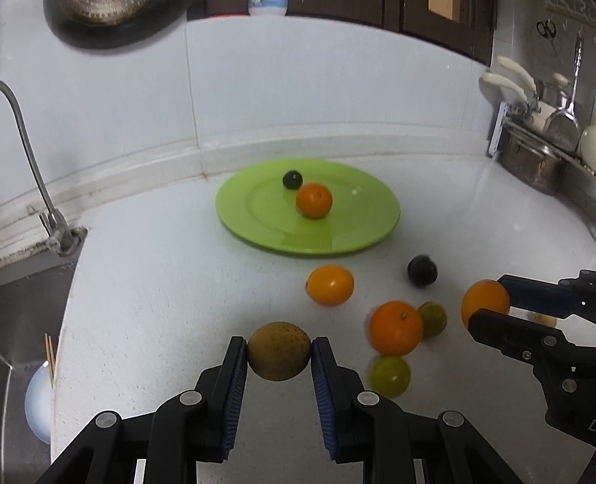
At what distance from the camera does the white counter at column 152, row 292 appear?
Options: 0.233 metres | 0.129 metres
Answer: 0.233 metres
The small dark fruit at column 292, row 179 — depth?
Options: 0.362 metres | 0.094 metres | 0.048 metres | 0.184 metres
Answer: 0.362 metres
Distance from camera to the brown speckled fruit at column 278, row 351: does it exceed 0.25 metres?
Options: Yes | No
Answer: No
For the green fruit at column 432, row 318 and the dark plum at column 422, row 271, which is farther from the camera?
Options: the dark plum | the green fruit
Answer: the dark plum
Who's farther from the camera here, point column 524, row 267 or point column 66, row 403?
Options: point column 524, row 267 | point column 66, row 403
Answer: point column 524, row 267
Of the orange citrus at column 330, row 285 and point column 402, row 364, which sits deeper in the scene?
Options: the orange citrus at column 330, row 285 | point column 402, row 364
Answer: the orange citrus at column 330, row 285
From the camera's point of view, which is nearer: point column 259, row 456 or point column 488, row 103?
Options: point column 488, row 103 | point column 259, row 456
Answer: point column 259, row 456
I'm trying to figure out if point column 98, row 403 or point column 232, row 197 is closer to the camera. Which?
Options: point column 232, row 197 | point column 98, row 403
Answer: point column 98, row 403
